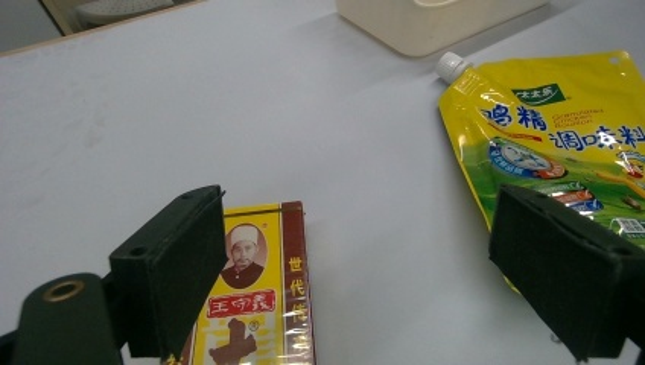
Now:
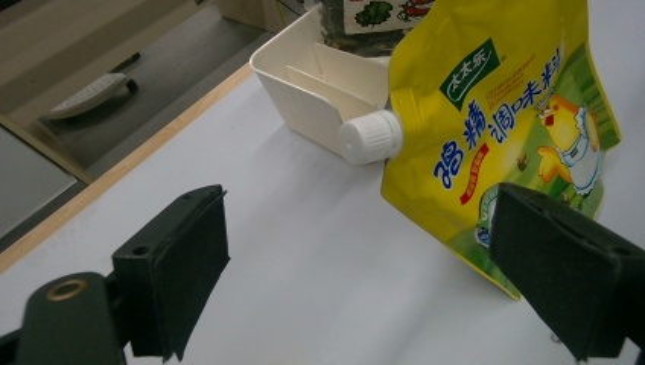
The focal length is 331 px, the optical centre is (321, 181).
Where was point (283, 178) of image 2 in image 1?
[319, 53]
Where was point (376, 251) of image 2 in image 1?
[405, 133]
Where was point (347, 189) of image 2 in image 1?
[387, 76]
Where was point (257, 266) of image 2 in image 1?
[264, 116]
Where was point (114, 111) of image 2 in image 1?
hidden
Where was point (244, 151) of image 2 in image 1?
[283, 24]
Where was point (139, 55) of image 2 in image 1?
out of view
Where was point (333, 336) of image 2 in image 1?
[331, 195]
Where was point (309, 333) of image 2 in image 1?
[303, 186]
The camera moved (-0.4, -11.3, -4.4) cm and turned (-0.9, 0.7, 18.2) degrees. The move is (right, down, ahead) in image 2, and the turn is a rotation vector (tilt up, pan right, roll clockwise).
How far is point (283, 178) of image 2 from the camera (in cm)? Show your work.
In image 1: (319, 53)
Lens distortion: small
Corrected for the turn = (319, 53) rotated by (0.9, -0.7, -18.2) degrees = (274, 55)
Parallax in y = 55 − 178 = -123 px
Pixels from centre = 55 − 181 = -126 px
Depth = (focal length × move down − pixels from centre × move ahead) ÷ parallax = (331 × (-11.3) − (-126) × (-4.4)) ÷ (-123) = (-3740.3 − 554.4) ÷ (-123) = -4294.7 ÷ (-123) = 34.9 cm
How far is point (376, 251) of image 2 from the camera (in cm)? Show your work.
In image 1: (405, 133)
Lens distortion: small
Corrected for the turn = (405, 133) rotated by (0.9, -0.7, -18.2) degrees = (381, 105)
Parallax in y = 105 − 251 = -146 px
Pixels from centre = 105 − 181 = -76 px
Depth = (focal length × move down − pixels from centre × move ahead) ÷ parallax = (331 × (-11.3) − (-76) × (-4.4)) ÷ (-146) = (-3740.3 − 334.4) ÷ (-146) = -4074.7 ÷ (-146) = 27.9 cm
